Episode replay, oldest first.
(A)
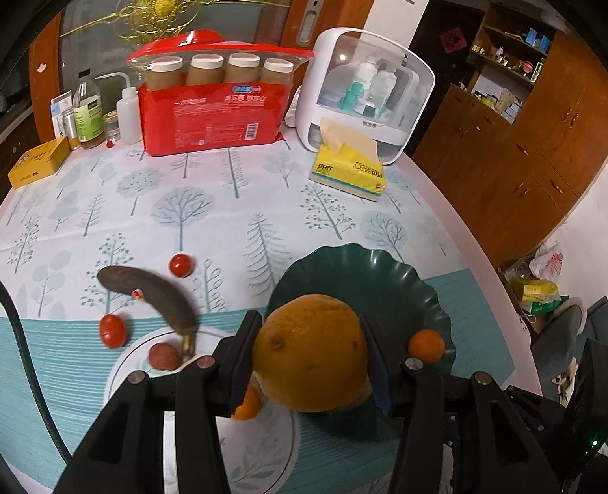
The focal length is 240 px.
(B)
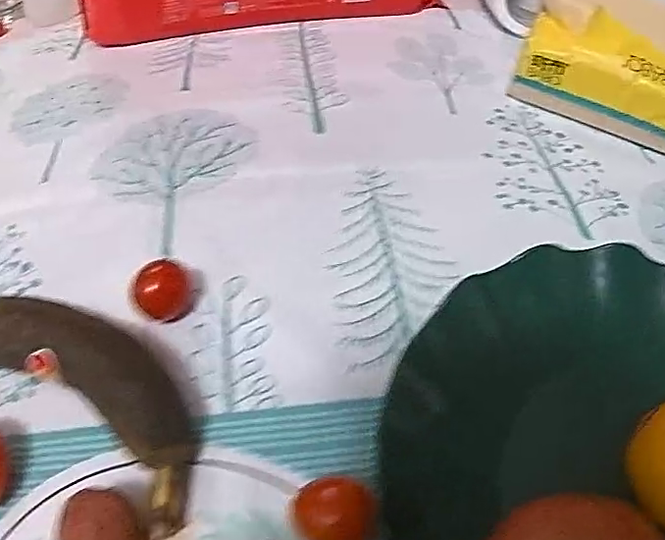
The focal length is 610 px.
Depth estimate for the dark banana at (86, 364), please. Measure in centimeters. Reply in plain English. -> Estimated at 22.1 centimetres.
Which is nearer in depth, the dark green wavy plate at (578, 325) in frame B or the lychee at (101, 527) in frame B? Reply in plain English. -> The lychee, by the look of it.
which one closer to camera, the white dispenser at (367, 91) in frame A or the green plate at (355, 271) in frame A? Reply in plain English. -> The green plate is nearer.
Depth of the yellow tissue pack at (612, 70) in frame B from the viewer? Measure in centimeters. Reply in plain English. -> Around 36.2 centimetres.
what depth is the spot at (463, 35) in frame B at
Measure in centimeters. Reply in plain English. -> Maybe 47.4 centimetres.
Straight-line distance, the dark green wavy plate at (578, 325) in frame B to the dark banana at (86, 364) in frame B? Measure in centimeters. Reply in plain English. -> About 21.4 centimetres apart.
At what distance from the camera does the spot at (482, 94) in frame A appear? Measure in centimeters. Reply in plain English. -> Its depth is about 133.9 centimetres.
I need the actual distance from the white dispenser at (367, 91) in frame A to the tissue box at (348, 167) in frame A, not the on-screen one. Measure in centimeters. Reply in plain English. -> About 22.4 centimetres, straight-line.
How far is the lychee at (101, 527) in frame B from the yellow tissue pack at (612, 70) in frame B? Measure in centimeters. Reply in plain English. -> Estimated: 38.8 centimetres.
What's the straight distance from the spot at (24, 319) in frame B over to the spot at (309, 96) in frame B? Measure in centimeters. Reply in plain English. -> The distance is about 23.5 centimetres.
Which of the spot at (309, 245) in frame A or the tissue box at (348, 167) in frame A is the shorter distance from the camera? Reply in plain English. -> Closer: the spot at (309, 245) in frame A
